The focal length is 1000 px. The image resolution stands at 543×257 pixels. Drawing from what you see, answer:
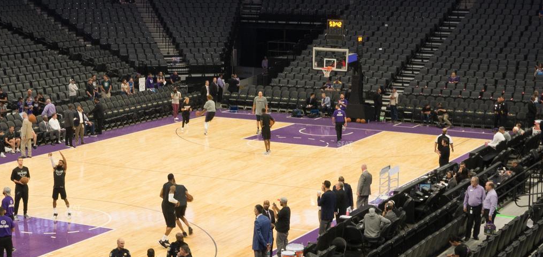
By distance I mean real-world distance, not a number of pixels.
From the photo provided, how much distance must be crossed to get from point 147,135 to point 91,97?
11.5 ft

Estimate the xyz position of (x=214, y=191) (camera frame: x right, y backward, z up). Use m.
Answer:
(-1.36, -23.85, -1.51)

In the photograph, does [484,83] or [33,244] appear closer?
[33,244]

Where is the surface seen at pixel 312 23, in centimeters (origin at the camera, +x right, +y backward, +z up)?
(175, -4432, 458)

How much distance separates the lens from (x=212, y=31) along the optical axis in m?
43.4

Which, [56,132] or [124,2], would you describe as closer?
[56,132]

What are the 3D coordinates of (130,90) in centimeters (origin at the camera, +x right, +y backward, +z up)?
(-510, -3583, 137)

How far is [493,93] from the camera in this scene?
35247 mm

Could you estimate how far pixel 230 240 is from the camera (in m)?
19.7

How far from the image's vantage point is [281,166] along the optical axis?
26.9 metres

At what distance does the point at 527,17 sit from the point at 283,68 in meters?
9.80

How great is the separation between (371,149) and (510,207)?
8.23m

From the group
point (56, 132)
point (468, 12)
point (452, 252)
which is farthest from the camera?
point (468, 12)

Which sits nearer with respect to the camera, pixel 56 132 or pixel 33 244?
pixel 33 244

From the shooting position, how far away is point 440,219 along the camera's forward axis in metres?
19.5

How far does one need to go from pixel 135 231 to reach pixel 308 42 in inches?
964

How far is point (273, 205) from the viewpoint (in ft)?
62.9

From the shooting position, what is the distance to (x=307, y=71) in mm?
39449

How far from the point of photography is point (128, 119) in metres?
33.8

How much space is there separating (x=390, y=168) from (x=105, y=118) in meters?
13.0

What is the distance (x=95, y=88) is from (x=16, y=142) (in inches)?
239

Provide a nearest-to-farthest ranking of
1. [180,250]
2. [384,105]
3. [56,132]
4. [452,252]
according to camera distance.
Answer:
[180,250], [452,252], [56,132], [384,105]

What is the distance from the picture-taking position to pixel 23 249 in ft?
62.0
